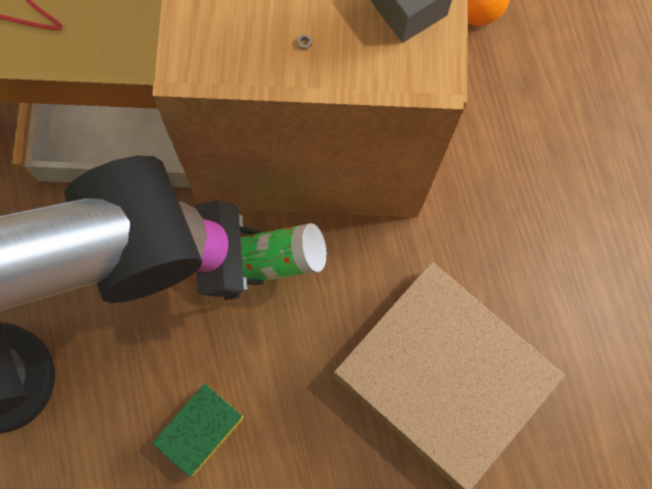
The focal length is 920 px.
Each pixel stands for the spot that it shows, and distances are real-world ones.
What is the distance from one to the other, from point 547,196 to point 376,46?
1.533 feet

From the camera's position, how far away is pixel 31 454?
3.830 feet

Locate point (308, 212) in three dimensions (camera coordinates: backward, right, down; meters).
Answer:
(-1.247, -0.024, -0.043)

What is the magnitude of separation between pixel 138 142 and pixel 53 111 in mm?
125

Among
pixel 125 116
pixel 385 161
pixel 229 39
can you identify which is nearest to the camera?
pixel 229 39

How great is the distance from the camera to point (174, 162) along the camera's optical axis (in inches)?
49.01

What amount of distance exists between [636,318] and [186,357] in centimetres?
59.6

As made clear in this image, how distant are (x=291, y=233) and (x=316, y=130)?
180 mm

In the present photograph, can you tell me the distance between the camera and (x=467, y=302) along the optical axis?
116.0cm

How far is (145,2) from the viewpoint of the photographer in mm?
996

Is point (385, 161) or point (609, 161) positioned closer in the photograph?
point (385, 161)

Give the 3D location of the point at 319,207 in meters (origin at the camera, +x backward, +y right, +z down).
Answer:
(-1.221, -0.009, -0.049)

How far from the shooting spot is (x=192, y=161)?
1.06m

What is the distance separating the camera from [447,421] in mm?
1124

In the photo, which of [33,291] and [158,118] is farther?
[158,118]

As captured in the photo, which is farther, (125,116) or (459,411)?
(125,116)

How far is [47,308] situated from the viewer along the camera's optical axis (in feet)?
3.98

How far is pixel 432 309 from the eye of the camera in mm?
1157

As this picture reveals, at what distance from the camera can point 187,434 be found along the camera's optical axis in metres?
1.14

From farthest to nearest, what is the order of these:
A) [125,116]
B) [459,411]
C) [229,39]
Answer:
[125,116] → [459,411] → [229,39]

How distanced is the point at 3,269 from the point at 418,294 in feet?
1.80

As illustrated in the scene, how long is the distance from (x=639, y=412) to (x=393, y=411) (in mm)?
331

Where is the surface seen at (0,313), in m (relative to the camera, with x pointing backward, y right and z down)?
(-1.210, -0.428, 0.090)
